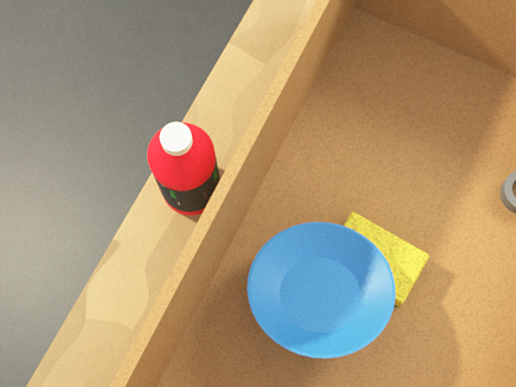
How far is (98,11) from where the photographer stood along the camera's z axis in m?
1.893

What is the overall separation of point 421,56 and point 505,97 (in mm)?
111

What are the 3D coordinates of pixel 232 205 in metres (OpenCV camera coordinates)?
(-0.026, 0.012, 0.822)

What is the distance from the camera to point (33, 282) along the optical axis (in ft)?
5.612

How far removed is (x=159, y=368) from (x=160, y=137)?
0.781 ft

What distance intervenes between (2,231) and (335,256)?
1.068m

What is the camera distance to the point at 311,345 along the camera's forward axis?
2.692 ft

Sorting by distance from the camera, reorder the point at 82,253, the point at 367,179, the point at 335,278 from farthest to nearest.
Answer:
the point at 82,253 > the point at 367,179 > the point at 335,278

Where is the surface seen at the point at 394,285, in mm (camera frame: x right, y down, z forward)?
(141, 95, 845)

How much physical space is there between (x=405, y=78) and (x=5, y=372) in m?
1.090

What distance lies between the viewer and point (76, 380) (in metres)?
0.886

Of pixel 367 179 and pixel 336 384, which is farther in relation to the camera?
pixel 367 179

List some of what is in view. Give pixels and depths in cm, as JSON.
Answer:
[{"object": "bottle", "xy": [184, 167], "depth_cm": 81.4}]

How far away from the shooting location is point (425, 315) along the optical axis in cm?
89.7

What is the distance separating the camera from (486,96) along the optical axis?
0.971 m

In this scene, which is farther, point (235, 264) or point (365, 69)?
point (365, 69)

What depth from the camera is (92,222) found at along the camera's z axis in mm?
1747

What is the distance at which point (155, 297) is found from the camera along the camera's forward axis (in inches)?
35.84
